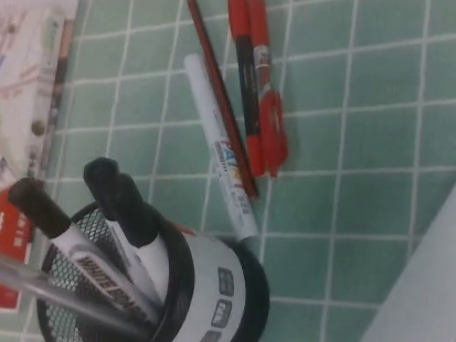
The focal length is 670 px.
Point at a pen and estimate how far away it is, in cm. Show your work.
Pixel: (60, 232)
Endpoints: (74, 264), (94, 243)
Span in pixels = √((94 - 74)² + (264 - 243)²) = 29 px
Actual span ≈ 1.3 cm
Distance = focal length × actual span / span in pixels = 670 × 1.3 / 29 = 30.0 cm
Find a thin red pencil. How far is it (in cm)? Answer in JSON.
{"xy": [212, 65], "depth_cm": 46.8}
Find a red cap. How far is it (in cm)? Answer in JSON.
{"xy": [239, 13], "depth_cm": 46.2}
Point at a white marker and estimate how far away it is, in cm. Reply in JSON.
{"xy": [239, 209], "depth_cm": 41.8}
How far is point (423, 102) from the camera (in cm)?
39.3
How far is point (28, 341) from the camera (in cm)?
49.0
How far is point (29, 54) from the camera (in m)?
0.527
